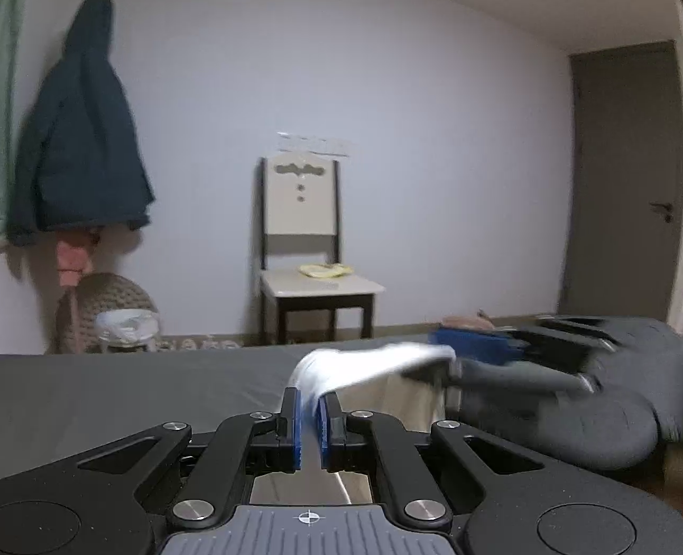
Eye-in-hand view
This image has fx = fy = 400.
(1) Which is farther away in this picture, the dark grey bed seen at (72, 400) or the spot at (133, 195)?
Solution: the spot at (133, 195)
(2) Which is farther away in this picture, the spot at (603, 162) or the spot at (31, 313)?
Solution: the spot at (603, 162)
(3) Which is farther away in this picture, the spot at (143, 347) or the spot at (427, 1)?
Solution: the spot at (427, 1)
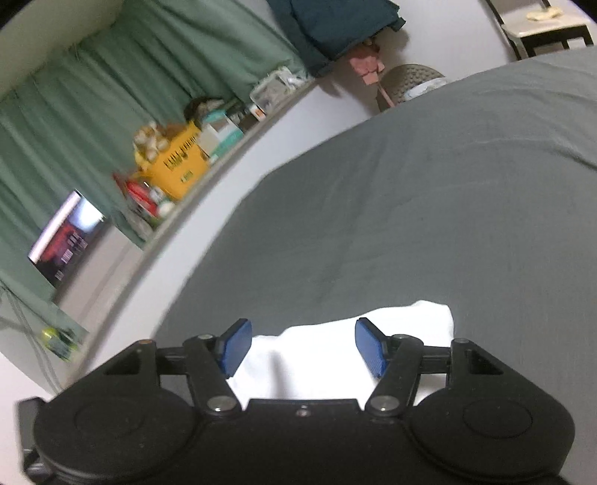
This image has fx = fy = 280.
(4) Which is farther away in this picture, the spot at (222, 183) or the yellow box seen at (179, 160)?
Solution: the yellow box seen at (179, 160)
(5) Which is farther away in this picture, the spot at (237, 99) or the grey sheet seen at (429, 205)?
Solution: the spot at (237, 99)
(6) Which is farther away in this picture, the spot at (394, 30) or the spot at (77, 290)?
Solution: the spot at (394, 30)
